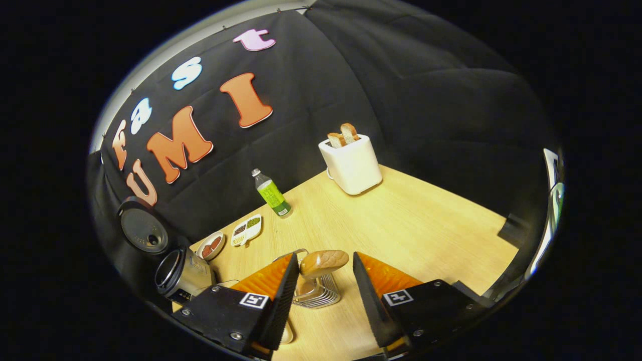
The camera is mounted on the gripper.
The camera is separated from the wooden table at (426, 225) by 10.3 inches.
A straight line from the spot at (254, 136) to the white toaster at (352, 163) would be 19.3 inches long.
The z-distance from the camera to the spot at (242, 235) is 21.5 inches.
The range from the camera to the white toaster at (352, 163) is 16.3 inches.
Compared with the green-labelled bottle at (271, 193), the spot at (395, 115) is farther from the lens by 5.7 inches.
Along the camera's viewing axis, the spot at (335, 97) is 27.0 inches out.
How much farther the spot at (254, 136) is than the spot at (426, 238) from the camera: 16.4 inches.
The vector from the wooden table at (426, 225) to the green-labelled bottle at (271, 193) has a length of 17.9 inches.
